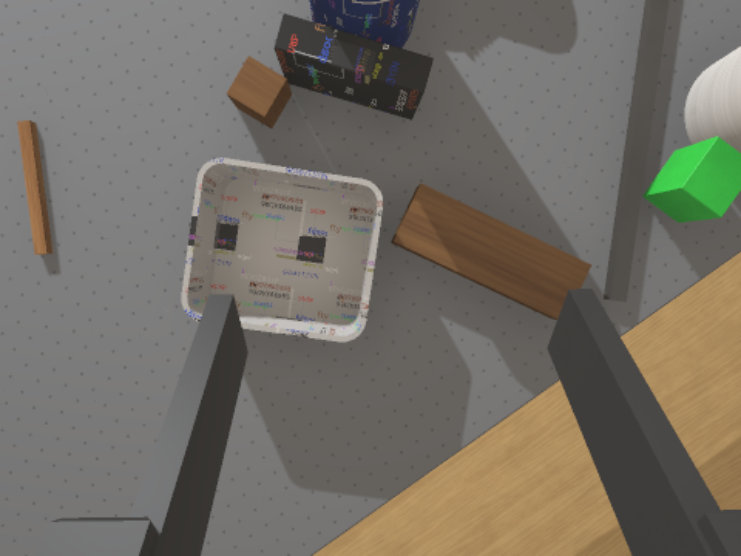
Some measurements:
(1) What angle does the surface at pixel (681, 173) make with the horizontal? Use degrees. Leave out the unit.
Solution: 89
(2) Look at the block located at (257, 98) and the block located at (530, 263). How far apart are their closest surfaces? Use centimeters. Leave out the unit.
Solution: 11
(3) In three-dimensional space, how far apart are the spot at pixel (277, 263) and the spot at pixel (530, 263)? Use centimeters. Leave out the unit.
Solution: 18
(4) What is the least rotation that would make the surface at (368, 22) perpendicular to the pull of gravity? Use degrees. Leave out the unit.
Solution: 90
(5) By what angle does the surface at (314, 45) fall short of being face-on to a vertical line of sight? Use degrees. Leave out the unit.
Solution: 0
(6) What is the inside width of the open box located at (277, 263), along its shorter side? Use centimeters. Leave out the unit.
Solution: 10
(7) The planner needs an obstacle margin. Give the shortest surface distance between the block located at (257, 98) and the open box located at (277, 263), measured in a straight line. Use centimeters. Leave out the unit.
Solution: 4
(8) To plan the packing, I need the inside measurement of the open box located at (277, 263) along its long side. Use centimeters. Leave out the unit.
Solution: 11
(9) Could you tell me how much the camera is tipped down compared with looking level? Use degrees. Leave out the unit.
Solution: 87
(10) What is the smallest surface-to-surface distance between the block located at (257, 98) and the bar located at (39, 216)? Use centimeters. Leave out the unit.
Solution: 15
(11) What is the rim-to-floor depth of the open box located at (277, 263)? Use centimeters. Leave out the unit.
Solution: 5
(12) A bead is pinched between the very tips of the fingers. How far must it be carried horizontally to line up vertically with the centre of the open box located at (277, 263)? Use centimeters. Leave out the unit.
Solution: 6
